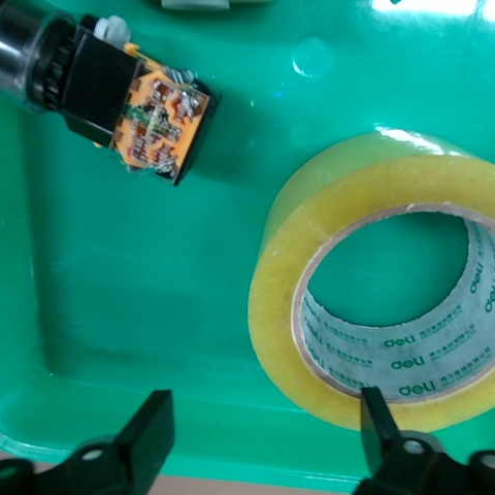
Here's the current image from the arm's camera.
end effector tip to the green tray at column 116, row 289 distance: 86 mm
offset from gripper axis to the tape at column 300, row 238: 13 mm right / 70 mm up
